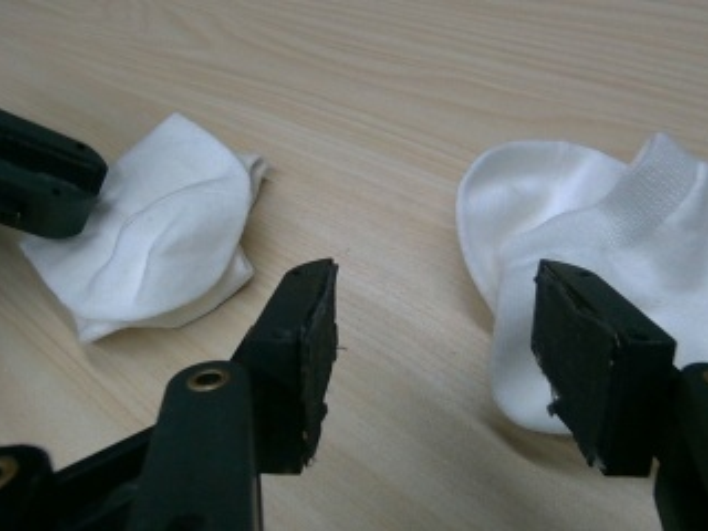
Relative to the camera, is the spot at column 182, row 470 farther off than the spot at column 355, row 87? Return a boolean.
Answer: False
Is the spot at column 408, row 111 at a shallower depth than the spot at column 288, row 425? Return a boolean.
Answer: False
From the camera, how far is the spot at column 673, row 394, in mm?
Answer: 65 mm.
